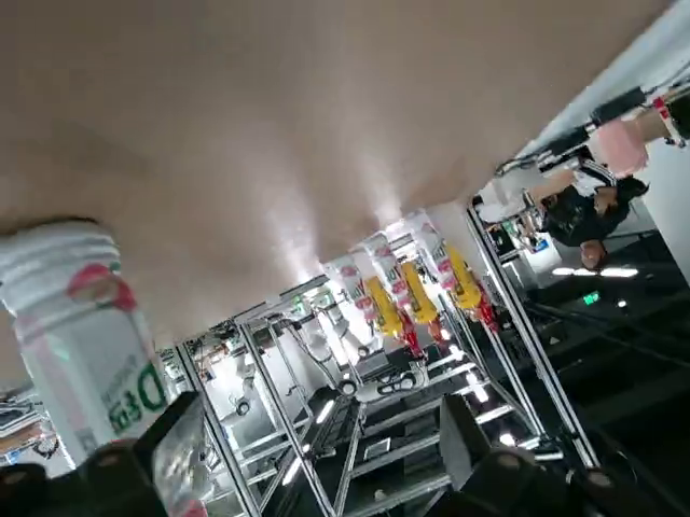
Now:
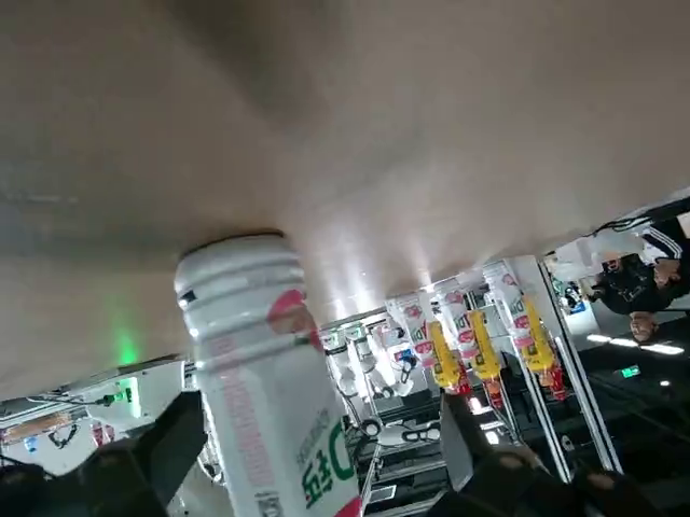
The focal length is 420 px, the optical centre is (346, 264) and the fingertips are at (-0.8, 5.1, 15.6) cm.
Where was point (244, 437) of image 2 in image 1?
[59, 390]
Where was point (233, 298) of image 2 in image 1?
[32, 279]
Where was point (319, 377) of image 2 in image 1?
[124, 332]
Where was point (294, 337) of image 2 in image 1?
[95, 303]
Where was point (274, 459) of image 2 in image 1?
[85, 403]
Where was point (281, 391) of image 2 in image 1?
[83, 348]
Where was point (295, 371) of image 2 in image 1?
[97, 330]
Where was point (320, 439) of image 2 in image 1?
[128, 382]
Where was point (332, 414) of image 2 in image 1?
[140, 360]
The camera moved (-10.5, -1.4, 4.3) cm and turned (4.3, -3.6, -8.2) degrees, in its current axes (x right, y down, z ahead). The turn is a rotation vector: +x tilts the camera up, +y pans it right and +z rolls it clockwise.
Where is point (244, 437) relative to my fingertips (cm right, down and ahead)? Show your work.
Same point in image 1: (59, 390)
Lens distortion: small
Without the rotation = (59, 390) rotated by (-4.3, 3.6, 8.2) degrees = (74, 379)
Disparity in x = 74 − 244 = -170 px
Pixels from centre = 74 − 346 = -272 px
Depth = (focal length × move right − pixels from centre × move ahead) ÷ disparity = (420 × (-10.5) − (-272) × 4.3) ÷ (-170) = (-4410 − (-1169.6)) ÷ (-170) = -3240.4 ÷ (-170) = 19.1 cm
Right of the camera = (x − centre x) × depth ÷ focal length = (244 − 346) × 19.1 ÷ 420 = -4.6 cm
Down from the camera = (y − centre y) × depth ÷ focal length = (437 − 264) × 19.1 ÷ 420 = 7.9 cm
Offset = (right, down, depth) − fingertips = (-4.6, 7.9, 19.1) − (-0.8, 5.1, 15.6) = (-3.8, 2.8, 3.5) cm
Between the fingers? no
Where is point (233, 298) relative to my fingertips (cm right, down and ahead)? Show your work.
Same point in image 1: (32, 279)
Lens distortion: small
Without the rotation = (32, 279) rotated by (-4.3, 3.6, 8.2) degrees = (70, 268)
Disparity in x = 70 − 233 = -163 px
Pixels from centre = 70 − 346 = -276 px
Depth = (focal length × move right − pixels from centre × move ahead) ÷ disparity = (420 × (-10.5) − (-276) × 4.3) ÷ (-163) = (-4410 − (-1186.8)) ÷ (-163) = -3223.2 ÷ (-163) = 19.8 cm
Right of the camera = (x − centre x) × depth ÷ focal length = (233 − 346) × 19.8 ÷ 420 = -5.3 cm
Down from the camera = (y − centre y) × depth ÷ focal length = (298 − 264) × 19.8 ÷ 420 = 1.6 cm
Offset = (right, down, depth) − fingertips = (-5.3, 1.6, 19.8) − (-0.8, 5.1, 15.6) = (-4.5, -3.5, 4.2) cm
Between the fingers? no
